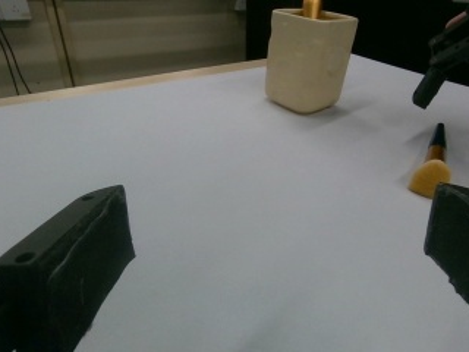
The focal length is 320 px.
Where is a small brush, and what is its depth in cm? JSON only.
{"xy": [433, 173], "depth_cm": 26.6}
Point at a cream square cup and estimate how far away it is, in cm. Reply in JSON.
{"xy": [309, 47], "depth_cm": 34.7}
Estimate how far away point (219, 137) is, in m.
0.333
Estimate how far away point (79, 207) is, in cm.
7.5
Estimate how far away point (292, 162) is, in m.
0.301
